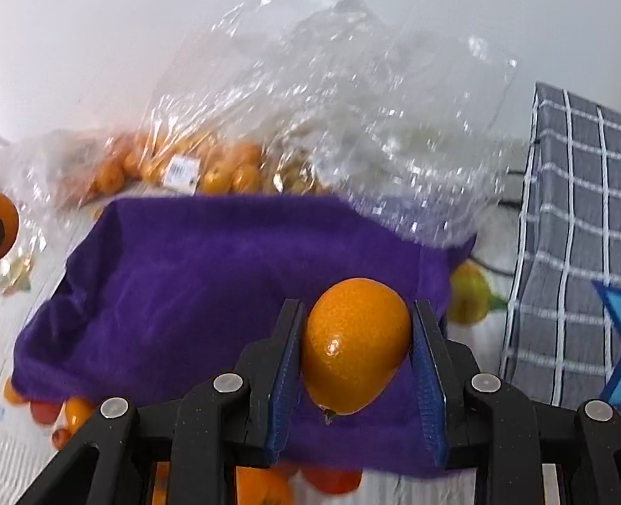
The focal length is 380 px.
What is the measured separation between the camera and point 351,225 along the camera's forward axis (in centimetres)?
32.6

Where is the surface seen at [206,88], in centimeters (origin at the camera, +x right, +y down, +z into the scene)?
(-12.7, -18.8, 40.8)

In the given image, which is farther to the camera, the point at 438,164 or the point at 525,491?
the point at 438,164

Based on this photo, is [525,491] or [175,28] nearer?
[525,491]

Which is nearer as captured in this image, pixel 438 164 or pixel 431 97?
pixel 431 97

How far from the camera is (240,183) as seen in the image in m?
0.399

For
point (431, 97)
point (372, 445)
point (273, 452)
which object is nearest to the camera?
point (273, 452)

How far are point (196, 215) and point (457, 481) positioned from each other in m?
0.314

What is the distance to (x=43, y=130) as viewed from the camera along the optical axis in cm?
53.5

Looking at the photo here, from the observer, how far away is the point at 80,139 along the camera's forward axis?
1.409 ft

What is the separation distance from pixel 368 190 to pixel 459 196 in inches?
3.06

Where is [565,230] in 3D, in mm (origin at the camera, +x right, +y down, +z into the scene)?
(201, -13, 254)

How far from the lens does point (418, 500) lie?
0.612 feet

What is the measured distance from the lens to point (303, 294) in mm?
301

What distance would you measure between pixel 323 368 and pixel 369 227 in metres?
0.226

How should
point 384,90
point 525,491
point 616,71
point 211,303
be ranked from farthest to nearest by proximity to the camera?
point 616,71 > point 211,303 > point 384,90 > point 525,491

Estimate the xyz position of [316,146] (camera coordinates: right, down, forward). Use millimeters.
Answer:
(4, -101, 357)

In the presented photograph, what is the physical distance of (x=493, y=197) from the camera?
0.277m

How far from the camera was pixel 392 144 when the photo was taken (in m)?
0.327

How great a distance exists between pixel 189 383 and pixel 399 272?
182mm

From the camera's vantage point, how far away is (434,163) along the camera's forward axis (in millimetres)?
309

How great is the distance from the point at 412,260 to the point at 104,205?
0.380 meters

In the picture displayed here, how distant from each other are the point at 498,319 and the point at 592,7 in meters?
0.403
